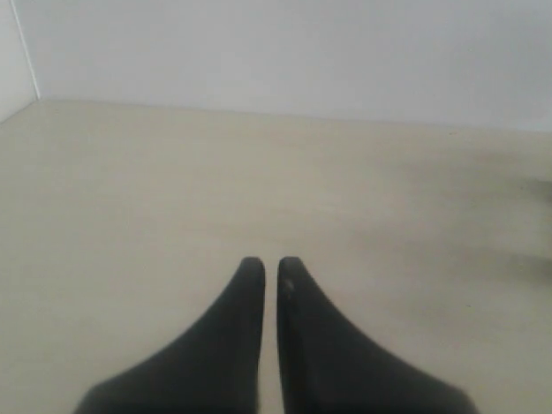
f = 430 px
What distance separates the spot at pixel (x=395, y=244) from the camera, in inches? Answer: roughly 16.3 in
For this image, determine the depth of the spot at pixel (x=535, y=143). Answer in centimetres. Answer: roughly 60.2 cm
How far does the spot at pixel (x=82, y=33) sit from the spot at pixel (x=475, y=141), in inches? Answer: roughly 22.7 in
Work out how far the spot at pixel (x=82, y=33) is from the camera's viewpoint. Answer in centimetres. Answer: roughly 61.9 cm
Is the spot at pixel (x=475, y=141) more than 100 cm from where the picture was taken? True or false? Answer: false
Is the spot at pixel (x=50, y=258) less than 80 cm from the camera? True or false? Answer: true
